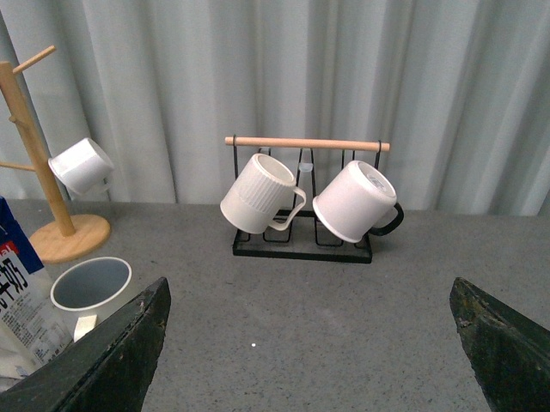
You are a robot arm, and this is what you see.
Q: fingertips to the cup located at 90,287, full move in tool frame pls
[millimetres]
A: left: 229 millimeters, down: 213 millimeters, forward: 227 millimeters
